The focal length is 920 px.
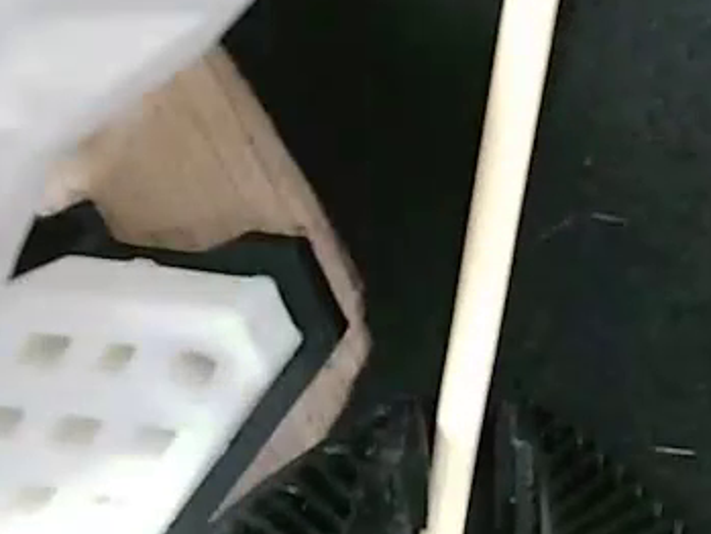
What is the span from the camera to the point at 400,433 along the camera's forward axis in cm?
11.3

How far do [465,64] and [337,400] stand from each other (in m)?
0.046

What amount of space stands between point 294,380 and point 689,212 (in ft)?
0.158

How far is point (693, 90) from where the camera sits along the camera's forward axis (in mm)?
96

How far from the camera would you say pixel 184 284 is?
0.095m

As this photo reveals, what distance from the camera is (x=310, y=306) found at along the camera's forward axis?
3.97 inches

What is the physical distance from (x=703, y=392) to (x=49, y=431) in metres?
0.073

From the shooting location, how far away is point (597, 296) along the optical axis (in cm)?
10.7

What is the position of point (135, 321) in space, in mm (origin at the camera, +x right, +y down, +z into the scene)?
(-21, 5, 94)

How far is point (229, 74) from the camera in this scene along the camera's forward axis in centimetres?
10.5

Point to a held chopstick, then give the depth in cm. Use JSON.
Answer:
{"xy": [504, 170], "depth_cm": 10.2}

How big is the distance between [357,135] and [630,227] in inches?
1.30

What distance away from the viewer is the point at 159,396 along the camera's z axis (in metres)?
0.095

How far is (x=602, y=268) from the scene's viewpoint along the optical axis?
0.348 ft

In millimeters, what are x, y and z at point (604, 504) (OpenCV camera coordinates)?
(27, 26, 98)
